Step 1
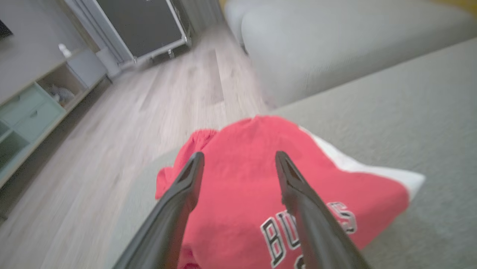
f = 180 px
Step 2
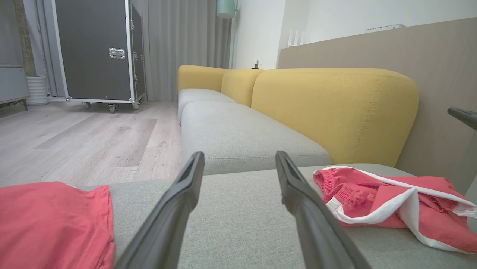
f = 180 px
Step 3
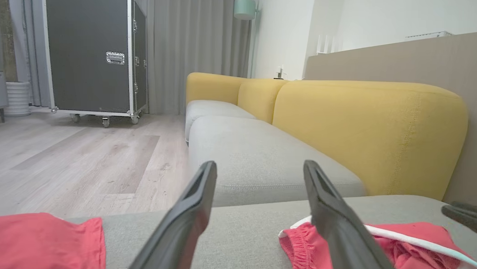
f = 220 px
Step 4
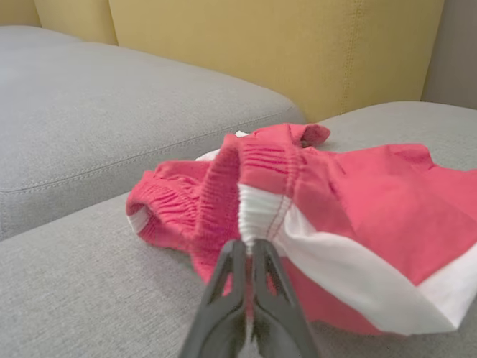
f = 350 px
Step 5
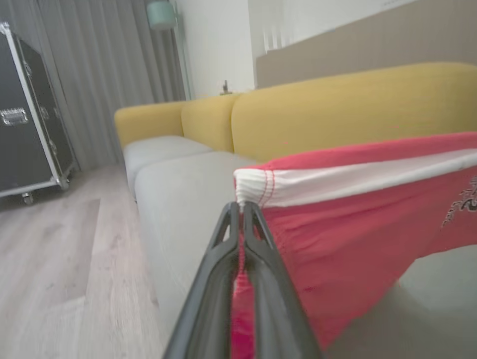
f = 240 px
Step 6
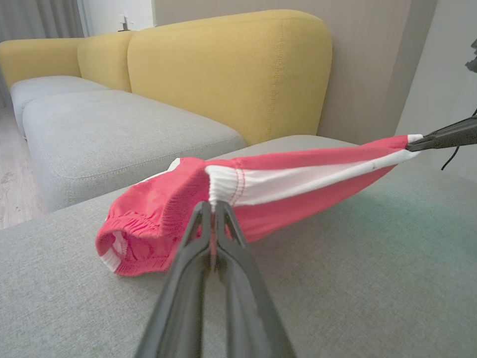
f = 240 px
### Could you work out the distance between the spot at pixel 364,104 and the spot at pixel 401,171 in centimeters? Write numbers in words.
forty-seven centimetres

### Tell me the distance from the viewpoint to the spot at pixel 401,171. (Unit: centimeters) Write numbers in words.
forty-eight centimetres

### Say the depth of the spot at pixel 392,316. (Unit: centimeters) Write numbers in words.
twenty-one centimetres

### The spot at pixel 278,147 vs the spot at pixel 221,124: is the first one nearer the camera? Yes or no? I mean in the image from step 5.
yes

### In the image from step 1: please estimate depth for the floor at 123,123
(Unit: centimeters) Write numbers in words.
one hundred forty-two centimetres

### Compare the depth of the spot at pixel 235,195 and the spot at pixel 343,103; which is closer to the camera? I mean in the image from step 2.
the spot at pixel 235,195

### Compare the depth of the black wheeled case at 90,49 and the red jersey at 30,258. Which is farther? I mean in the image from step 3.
the black wheeled case

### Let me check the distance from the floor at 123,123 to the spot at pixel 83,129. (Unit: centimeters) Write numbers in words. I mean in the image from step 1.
fifty-three centimetres

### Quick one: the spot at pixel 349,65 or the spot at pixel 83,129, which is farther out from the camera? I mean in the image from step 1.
the spot at pixel 83,129

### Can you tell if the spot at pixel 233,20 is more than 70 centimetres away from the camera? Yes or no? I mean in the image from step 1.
yes

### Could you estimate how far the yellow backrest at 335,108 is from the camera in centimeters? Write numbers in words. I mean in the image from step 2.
seventy-eight centimetres

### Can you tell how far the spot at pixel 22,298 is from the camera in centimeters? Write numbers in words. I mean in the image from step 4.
twenty centimetres

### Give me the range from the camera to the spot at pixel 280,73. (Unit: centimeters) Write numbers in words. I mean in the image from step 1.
sixty-three centimetres

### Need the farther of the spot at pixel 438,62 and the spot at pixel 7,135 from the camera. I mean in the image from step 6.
the spot at pixel 7,135

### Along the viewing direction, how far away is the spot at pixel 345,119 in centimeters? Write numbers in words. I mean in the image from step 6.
ninety-two centimetres

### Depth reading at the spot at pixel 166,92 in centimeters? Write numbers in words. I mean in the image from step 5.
three hundred twenty-one centimetres

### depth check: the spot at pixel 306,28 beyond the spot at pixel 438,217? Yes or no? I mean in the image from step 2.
yes

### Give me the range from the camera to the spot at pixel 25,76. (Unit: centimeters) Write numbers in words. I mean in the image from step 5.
one hundred seventy-four centimetres

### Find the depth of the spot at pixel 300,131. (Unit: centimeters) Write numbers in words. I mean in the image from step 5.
ninety-three centimetres

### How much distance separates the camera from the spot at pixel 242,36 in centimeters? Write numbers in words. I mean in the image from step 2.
two hundred seventy-five centimetres

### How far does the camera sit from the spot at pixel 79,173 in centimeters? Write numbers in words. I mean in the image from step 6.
forty-nine centimetres

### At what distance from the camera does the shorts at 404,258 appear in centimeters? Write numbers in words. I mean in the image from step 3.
twenty-four centimetres

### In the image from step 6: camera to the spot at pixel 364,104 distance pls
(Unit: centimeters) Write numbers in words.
eighty-seven centimetres

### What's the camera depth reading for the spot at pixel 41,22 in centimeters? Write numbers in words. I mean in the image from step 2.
two hundred thirty-nine centimetres

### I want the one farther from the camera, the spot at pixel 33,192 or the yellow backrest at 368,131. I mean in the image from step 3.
the spot at pixel 33,192

